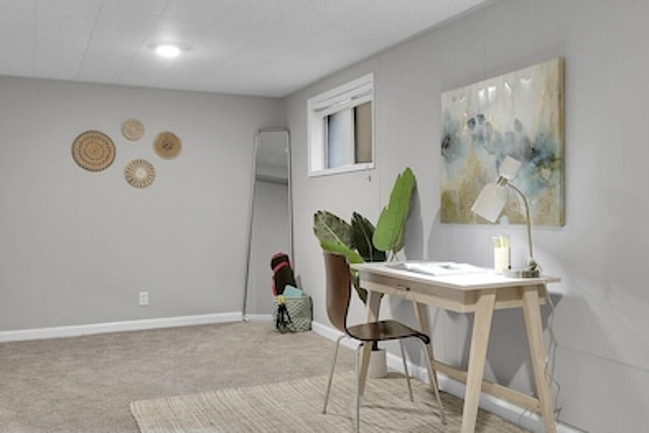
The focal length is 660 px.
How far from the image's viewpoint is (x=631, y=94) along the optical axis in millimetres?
2541

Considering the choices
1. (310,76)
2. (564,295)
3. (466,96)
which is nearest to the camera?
(564,295)

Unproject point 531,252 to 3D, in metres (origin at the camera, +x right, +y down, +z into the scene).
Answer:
(0.95, 0.17, 2.95)

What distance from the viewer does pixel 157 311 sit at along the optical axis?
20.2 feet

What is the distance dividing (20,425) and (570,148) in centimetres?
299

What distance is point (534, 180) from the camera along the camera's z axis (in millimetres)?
3035

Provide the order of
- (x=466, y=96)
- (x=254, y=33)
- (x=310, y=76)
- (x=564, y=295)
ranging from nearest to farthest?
1. (x=564, y=295)
2. (x=466, y=96)
3. (x=254, y=33)
4. (x=310, y=76)

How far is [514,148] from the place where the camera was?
3.16 meters

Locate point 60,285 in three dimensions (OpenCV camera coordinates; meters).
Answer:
(-2.24, 0.59, 5.85)

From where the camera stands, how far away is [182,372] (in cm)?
446

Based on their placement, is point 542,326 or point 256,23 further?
point 256,23

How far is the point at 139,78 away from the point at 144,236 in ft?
4.60

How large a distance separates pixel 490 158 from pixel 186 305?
12.3 feet

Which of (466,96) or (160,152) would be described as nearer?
(466,96)

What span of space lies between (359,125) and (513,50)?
2071 millimetres

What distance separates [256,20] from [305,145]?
2.14 m

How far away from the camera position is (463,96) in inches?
140

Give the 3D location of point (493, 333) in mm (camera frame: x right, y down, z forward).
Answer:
(891, 616, 3399)

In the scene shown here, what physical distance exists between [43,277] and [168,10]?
10.1ft

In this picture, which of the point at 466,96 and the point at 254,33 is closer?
the point at 466,96

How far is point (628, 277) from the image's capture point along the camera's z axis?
100 inches

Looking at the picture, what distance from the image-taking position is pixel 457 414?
3.37 m

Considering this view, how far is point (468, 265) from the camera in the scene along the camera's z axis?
328cm
